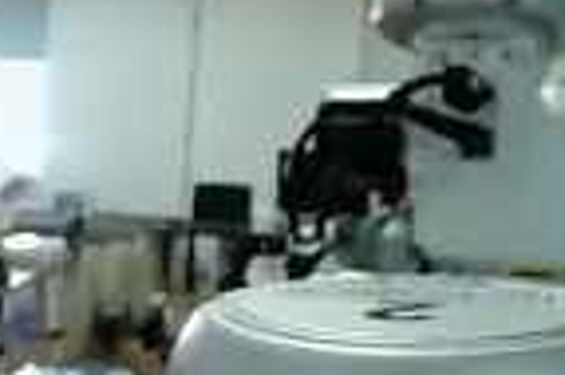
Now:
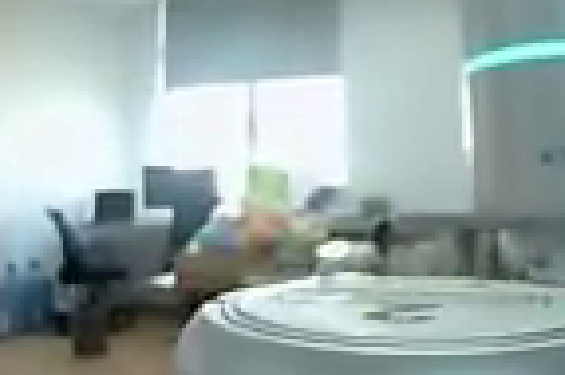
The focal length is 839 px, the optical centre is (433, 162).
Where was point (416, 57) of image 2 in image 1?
[127, 46]
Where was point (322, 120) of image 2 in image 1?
[21, 106]
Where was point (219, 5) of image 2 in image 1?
out of view
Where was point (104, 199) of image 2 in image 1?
out of view
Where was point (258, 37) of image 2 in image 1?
out of view
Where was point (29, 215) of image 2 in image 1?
out of view
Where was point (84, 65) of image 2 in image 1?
out of view
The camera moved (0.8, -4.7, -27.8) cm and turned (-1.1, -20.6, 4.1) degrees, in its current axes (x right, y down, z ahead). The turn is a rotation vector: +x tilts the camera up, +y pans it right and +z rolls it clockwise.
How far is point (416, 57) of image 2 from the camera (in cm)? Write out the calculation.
In image 1: (127, 46)
Lens distortion: too large to triangulate
Depth by eye ≈ 537.5 cm
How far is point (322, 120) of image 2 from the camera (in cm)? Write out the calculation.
In image 1: (21, 106)
Lens distortion: too large to triangulate
Depth by eye ≈ 549.1 cm
